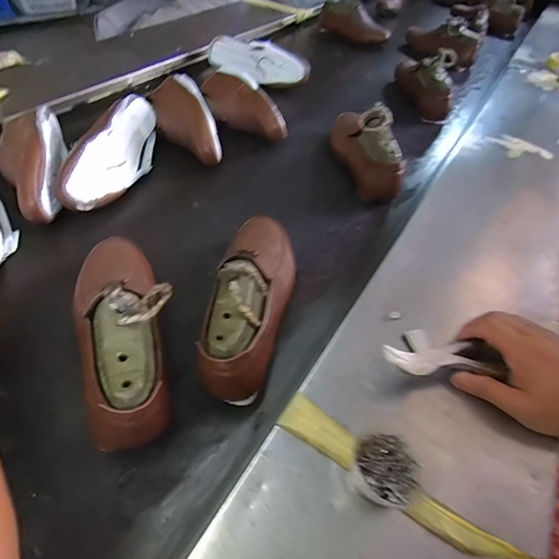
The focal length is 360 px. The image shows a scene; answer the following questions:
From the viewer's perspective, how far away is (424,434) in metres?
0.325

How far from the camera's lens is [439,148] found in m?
0.827

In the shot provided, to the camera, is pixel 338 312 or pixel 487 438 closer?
pixel 487 438

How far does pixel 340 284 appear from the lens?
0.493m

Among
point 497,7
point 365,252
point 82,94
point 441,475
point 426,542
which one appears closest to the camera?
point 426,542

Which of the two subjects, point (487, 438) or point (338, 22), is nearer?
point (487, 438)

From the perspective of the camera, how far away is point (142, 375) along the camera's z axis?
0.298 m

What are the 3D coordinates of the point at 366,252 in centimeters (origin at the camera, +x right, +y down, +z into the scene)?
(13.3, -4.2, 54.6)

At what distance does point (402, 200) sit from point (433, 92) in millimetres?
368

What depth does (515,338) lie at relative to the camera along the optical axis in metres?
0.329

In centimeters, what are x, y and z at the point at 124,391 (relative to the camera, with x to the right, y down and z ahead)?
(-12.4, 8.9, 28.5)

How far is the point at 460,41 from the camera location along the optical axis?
1.061 m

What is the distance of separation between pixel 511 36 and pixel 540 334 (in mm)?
1800

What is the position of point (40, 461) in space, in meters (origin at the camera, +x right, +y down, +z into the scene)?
(-0.221, 0.168, 0.328)

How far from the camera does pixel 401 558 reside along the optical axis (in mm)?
260

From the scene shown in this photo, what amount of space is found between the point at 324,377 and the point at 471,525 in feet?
0.525

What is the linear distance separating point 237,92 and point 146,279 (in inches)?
17.55

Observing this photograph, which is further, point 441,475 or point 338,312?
point 338,312

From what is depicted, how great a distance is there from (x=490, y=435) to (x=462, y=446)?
1.31 inches

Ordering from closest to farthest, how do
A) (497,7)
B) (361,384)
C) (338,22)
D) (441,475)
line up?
1. (441,475)
2. (361,384)
3. (338,22)
4. (497,7)

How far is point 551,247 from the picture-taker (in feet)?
1.642

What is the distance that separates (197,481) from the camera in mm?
320

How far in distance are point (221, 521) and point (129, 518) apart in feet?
0.296
